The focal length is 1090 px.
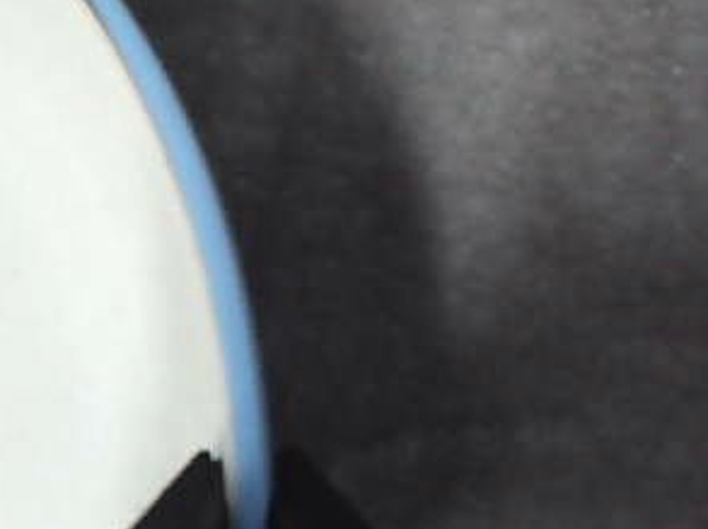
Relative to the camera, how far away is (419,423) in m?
0.14

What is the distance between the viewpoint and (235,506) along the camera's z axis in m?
0.11

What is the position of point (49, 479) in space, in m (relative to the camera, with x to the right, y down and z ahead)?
(-0.039, 0.028, 0.140)

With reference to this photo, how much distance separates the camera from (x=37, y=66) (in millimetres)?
133

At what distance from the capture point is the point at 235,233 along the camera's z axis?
146 millimetres

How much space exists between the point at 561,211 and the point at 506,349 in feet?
0.06

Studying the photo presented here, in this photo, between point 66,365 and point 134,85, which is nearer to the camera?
point 134,85

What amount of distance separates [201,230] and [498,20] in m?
0.05

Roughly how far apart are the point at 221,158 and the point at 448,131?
0.03 meters

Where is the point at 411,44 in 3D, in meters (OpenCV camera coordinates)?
(0.007, -0.029, 0.141)

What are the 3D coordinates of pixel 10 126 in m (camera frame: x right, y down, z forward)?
(-0.045, -0.018, 0.139)

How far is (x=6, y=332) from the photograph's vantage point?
0.466ft

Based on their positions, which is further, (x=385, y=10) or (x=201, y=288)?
(x=385, y=10)

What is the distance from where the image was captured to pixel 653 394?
0.426 feet

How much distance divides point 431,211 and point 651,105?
0.094ft

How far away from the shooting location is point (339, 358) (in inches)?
5.51

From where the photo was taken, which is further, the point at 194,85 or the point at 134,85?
the point at 194,85

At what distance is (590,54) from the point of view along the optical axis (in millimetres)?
135

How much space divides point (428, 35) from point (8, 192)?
0.193 ft

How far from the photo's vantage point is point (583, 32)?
136 millimetres

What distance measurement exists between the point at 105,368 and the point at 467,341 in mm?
45
